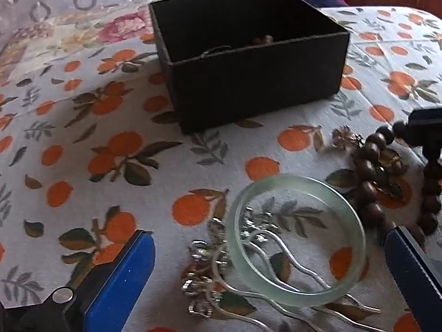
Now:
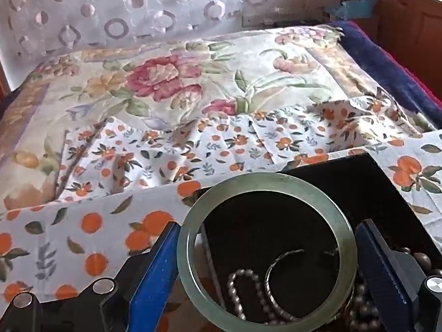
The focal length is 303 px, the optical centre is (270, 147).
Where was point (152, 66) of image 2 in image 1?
[121, 21]
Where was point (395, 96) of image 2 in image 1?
hidden
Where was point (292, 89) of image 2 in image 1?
hidden
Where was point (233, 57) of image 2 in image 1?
hidden
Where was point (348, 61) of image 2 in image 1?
hidden
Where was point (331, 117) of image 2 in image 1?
hidden
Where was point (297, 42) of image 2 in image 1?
out of view
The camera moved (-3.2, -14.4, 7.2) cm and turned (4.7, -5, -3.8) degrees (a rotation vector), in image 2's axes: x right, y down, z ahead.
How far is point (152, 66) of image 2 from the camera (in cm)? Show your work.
Match in image 1: (121, 21)
Lens distortion: too large to triangulate
Depth ≈ 102.8 cm
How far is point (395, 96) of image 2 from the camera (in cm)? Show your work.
Match in image 1: hidden, so can't triangulate
Depth ≈ 92.5 cm
